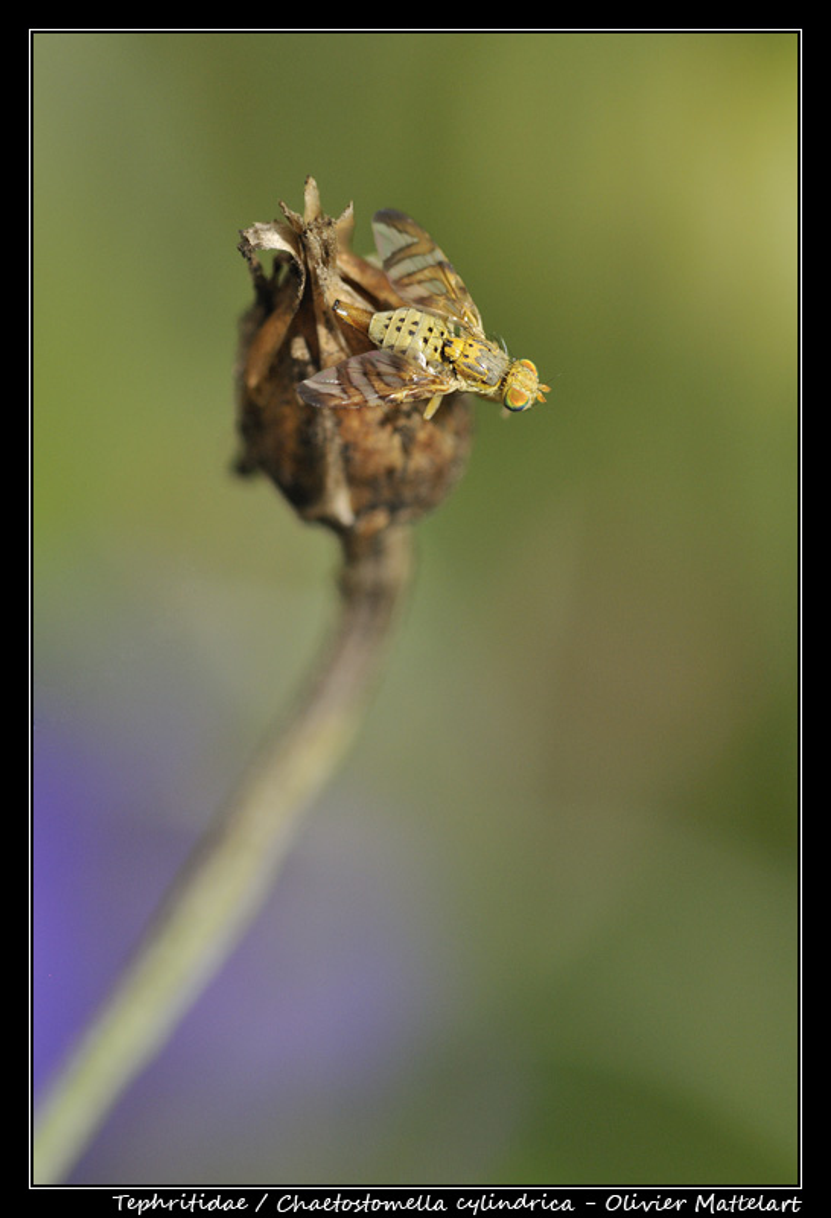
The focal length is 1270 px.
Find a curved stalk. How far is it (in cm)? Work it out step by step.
Position in the image: (230, 862)
Endpoints: (43, 1182), (408, 533)
Apparent size = √((408 − 43)² + (1182 − 533)²) = 745 px
True size ≈ 2.1 cm
Distance = focal length × true size / apparent size = 1270 × 2.1 / 745 = 3.6 cm
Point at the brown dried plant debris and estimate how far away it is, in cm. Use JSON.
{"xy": [311, 340], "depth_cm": 3.0}
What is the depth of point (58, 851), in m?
0.054
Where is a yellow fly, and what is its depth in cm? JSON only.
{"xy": [422, 337], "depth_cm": 3.2}
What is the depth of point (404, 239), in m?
0.035
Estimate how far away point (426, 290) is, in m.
0.035
